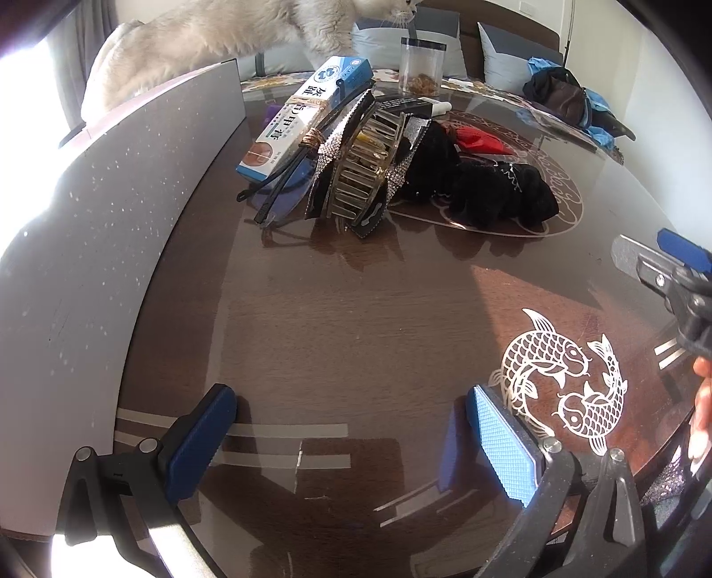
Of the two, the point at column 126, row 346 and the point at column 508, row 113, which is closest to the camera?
the point at column 126, row 346
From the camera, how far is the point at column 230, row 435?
10.5 cm
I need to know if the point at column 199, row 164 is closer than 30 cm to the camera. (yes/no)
yes
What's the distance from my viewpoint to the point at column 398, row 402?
11.4 cm
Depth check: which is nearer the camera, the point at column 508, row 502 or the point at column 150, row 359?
the point at column 508, row 502
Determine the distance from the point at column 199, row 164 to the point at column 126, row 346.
18.1 cm
